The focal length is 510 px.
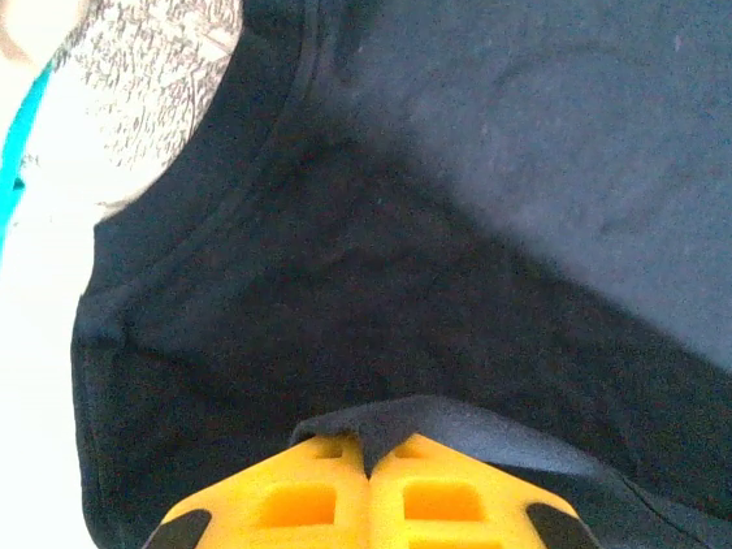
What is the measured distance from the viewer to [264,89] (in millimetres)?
192

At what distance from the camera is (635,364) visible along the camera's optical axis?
29.8 centimetres

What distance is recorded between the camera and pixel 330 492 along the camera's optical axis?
71mm

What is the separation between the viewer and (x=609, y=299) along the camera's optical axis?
28.1cm

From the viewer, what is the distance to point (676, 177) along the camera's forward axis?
286 mm

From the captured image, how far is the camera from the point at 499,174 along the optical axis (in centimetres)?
24.0

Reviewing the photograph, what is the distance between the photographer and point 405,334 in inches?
9.20

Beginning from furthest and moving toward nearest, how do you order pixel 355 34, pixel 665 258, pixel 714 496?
1. pixel 714 496
2. pixel 665 258
3. pixel 355 34

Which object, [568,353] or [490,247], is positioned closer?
[490,247]

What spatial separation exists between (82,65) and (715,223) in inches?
13.34

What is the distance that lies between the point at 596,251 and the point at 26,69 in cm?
25.9

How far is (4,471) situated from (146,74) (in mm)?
151

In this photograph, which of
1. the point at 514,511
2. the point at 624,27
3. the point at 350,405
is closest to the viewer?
the point at 514,511

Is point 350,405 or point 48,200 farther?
point 350,405

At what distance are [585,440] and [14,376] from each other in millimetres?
281

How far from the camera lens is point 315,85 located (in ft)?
0.655

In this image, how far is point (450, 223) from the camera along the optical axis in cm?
23.4

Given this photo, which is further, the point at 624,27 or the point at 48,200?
the point at 624,27

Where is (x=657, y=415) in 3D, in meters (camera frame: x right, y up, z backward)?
(0.179, -0.087, -0.313)

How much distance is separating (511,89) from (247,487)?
8.58 inches

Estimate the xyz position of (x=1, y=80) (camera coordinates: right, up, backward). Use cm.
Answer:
(-9.5, 5.1, -12.9)

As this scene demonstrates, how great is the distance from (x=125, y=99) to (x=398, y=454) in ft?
0.519

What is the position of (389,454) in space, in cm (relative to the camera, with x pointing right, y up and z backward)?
(0.4, -2.8, -7.9)
